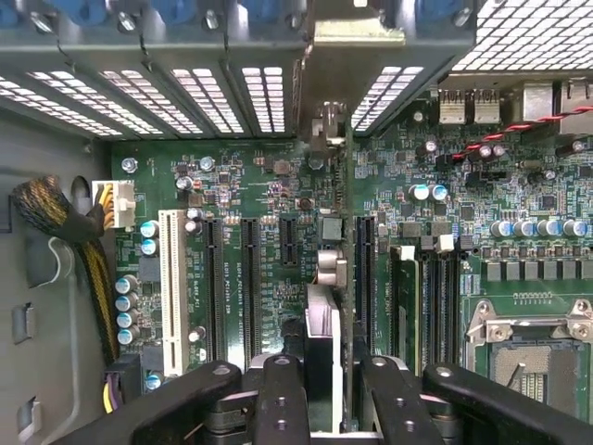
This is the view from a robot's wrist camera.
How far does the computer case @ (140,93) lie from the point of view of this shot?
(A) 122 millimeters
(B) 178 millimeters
(A)
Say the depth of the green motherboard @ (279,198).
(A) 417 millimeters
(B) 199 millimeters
(B)
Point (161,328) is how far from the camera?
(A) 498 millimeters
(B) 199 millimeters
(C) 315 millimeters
(B)
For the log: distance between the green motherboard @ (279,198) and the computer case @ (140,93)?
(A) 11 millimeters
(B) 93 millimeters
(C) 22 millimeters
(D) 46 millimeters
(B)
